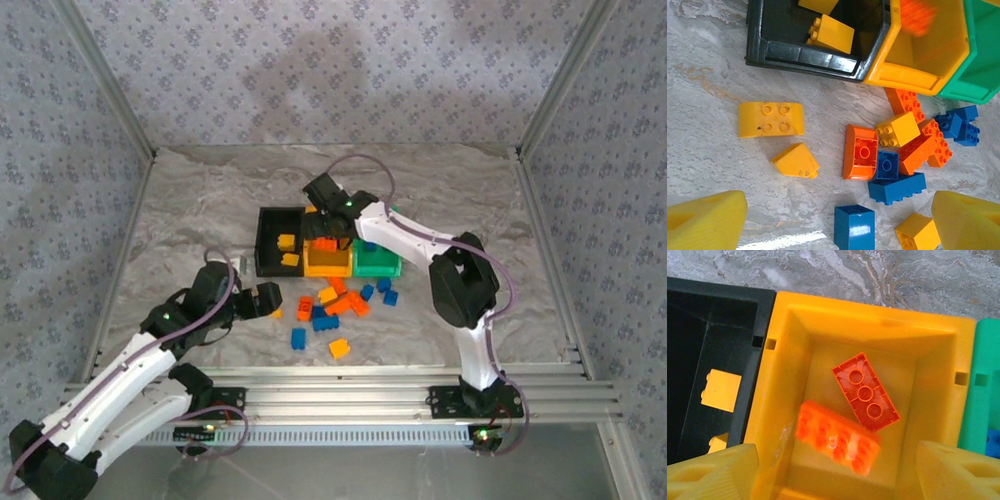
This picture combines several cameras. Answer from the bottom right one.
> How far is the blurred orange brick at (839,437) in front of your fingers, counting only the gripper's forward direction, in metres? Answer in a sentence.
The gripper's remaining advance to be level with the blurred orange brick at (839,437) is 0.044 metres.
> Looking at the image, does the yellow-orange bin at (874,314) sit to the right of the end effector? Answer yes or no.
Yes.
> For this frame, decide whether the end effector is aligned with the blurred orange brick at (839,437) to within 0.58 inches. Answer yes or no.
No.
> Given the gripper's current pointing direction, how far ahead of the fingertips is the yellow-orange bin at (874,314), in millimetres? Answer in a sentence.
Looking down the gripper's axis, the fingertips are behind the yellow-orange bin at (874,314) by 54 millimetres.
